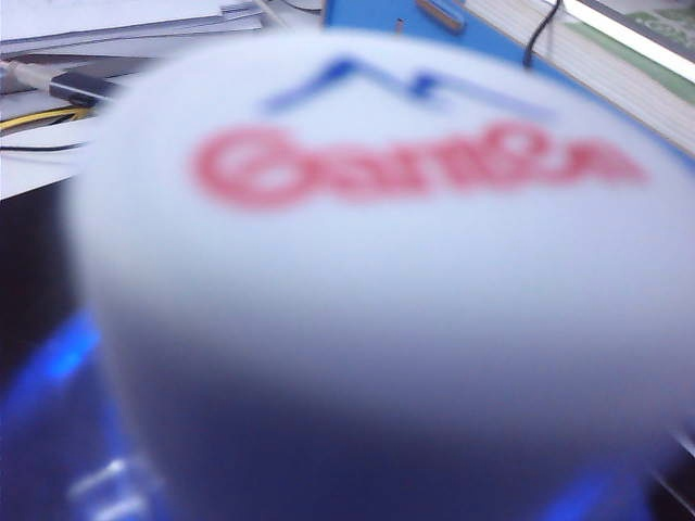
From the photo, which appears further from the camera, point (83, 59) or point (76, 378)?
point (83, 59)

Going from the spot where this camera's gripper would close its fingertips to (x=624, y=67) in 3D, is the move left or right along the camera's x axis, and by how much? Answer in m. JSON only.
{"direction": "right", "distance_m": 0.141}

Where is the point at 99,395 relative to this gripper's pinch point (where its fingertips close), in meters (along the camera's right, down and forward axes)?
(-0.095, 0.019, 0.108)

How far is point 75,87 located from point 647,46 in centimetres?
36.3

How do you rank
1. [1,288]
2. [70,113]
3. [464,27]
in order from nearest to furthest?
[1,288]
[464,27]
[70,113]

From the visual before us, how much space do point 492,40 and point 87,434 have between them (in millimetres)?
277

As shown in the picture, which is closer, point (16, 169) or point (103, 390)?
point (103, 390)

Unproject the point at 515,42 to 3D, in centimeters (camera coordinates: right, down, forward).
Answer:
(8.7, -11.7, 26.8)

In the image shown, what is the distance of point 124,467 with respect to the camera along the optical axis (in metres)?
0.19

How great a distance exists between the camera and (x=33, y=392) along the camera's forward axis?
20.1cm

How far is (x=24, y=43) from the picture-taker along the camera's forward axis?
396 mm

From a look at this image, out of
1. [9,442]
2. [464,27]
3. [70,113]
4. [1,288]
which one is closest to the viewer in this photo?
[9,442]

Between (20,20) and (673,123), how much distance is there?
0.47m

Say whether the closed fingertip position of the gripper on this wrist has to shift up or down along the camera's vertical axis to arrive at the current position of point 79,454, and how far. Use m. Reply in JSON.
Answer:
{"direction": "down", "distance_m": 0.038}

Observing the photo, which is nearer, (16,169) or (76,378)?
(76,378)

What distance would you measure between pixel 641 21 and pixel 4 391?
0.36 metres

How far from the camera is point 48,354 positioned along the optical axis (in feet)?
0.70

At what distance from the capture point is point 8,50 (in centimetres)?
39.2

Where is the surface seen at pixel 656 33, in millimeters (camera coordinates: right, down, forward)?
(164, -122, 267)

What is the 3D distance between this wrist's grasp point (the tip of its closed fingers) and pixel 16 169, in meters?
0.32

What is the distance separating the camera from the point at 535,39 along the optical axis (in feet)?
0.86

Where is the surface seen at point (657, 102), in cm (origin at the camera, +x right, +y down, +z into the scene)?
(14.2, -7.3, 23.1)

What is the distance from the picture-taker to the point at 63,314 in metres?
0.23

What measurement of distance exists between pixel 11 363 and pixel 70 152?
17.8 cm

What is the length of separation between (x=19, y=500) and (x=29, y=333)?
7.3 cm

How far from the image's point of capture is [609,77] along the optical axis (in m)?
0.24

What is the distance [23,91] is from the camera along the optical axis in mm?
387
